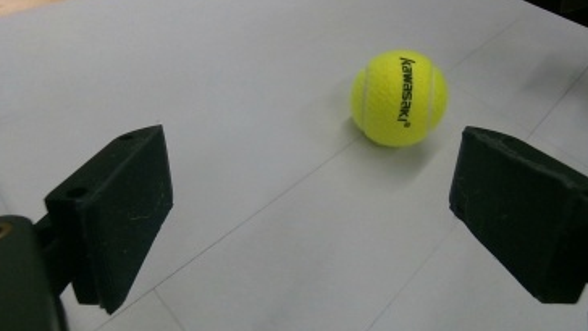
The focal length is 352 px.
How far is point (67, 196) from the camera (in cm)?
6.6
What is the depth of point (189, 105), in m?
0.27
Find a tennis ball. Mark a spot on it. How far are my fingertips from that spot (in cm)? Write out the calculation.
Where the fingertips would meet: at (304, 161), depth ≈ 10.8 cm
Tennis ball: at (398, 97), depth ≈ 22.0 cm
Forward = object depth - fingertip depth = 22.0 - 10.8 = 11.2 cm
Right of the fingertips ≈ 6.4 cm
Down from the fingertips ≈ -4.5 cm
Total distance = sqrt(forward^2 + right^2 + down^2) = sqrt(11.2^2 + 6.4^2 + (-4.5)^2) = 13.7 cm
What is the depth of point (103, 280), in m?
0.07
